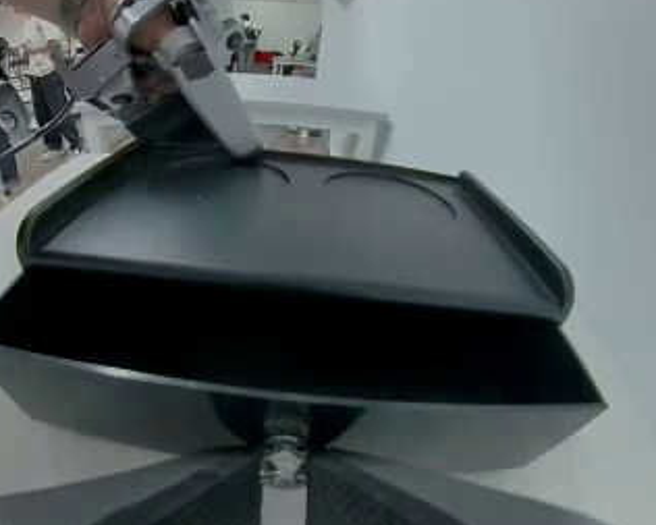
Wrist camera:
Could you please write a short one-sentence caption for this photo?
A wrist camera looks down on a dark container with an open drawer in a white-walled room.
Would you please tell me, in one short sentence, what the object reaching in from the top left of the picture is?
It appears to be a robotic gripper or hand-held gripping tool with a pale finger.
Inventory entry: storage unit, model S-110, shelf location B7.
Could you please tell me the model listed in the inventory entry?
Model S-110
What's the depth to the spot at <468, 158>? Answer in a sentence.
Looking through the camera, the spot at <468, 158> is about 0.497 m away.
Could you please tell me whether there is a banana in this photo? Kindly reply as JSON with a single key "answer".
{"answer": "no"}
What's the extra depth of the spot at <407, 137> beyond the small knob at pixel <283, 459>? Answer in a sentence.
The spot at <407, 137> is farther from the camera than the small knob at pixel <283, 459> by 0.672 m.
